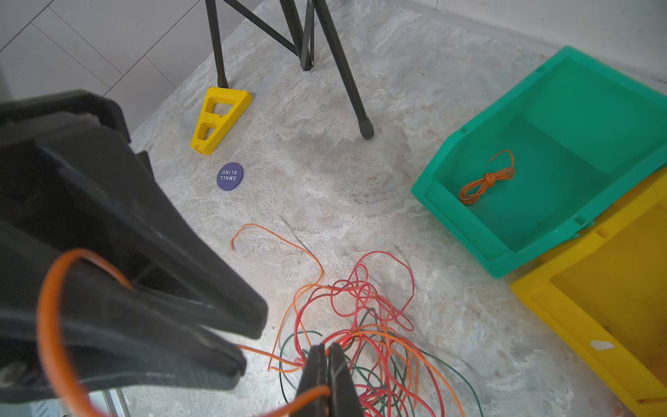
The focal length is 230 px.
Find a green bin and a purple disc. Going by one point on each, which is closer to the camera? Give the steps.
Green bin: pixel (580, 122), depth ≈ 24.6 cm
Purple disc: pixel (230, 174), depth ≈ 39.7 cm
Compare the depths: 24.6 < 39.7
Closer: green bin
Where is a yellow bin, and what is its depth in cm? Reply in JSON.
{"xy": [594, 290], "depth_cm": 22.9}
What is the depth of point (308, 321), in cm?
29.3
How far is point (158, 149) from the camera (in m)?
0.472
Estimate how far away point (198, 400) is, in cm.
29.7
